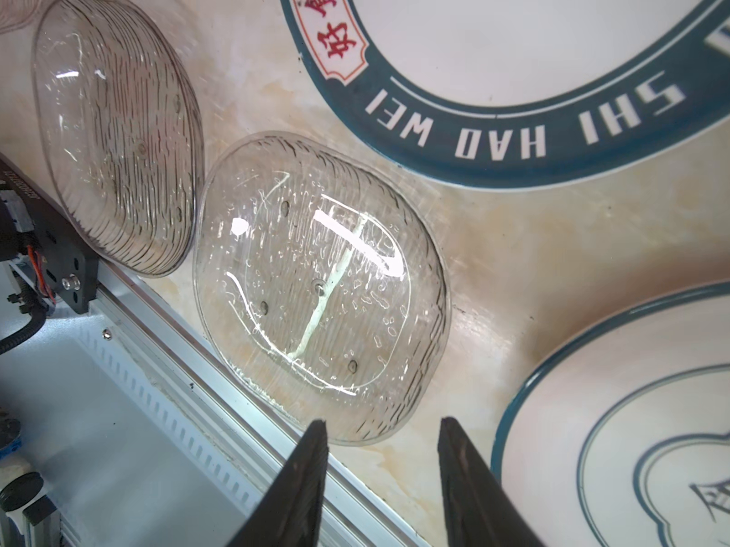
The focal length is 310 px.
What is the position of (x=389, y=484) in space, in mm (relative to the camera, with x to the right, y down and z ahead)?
(16, 122, 194)

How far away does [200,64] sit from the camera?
167mm

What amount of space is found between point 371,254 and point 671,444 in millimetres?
142

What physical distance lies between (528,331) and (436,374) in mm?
49

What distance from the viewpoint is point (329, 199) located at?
0.511ft

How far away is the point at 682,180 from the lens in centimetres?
9.6

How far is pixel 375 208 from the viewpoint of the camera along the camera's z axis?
0.146m

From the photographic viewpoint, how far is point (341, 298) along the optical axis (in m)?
0.169

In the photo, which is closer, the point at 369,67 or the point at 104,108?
the point at 369,67

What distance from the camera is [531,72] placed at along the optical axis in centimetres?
10.1

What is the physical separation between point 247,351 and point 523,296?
17.7 cm

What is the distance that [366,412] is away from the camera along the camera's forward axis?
18.4 centimetres

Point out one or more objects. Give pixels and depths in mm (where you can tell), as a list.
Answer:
- glass plate [318,284]
- emblem plate [698,426]: 109 mm

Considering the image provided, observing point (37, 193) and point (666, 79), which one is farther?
point (37, 193)

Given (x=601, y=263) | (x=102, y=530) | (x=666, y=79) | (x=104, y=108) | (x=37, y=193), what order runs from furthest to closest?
1. (x=102, y=530)
2. (x=37, y=193)
3. (x=104, y=108)
4. (x=601, y=263)
5. (x=666, y=79)

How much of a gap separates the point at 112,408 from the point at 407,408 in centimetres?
32.5

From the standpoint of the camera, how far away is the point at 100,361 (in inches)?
12.35

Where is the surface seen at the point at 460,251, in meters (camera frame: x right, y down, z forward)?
(0.043, -0.009, 0.134)
